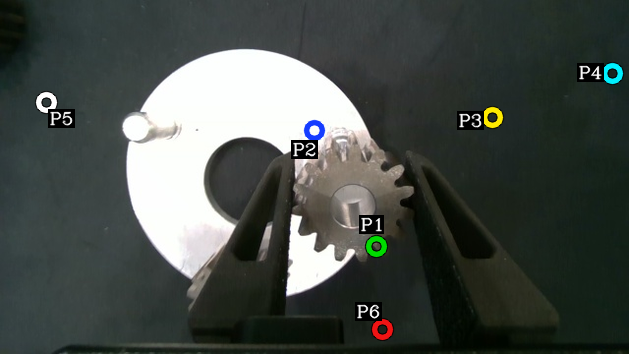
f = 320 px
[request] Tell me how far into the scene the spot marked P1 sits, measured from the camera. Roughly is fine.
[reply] 108 millimeters or so.
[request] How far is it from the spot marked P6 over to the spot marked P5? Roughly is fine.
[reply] approx 235 millimeters
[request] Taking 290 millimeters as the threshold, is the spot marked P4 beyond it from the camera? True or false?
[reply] False
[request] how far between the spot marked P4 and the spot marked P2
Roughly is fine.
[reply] roughly 149 millimeters
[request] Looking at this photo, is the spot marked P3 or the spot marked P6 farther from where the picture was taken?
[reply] It would be the spot marked P6.
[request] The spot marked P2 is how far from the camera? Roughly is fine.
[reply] The depth is 164 millimeters.
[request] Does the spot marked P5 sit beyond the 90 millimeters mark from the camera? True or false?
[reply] True
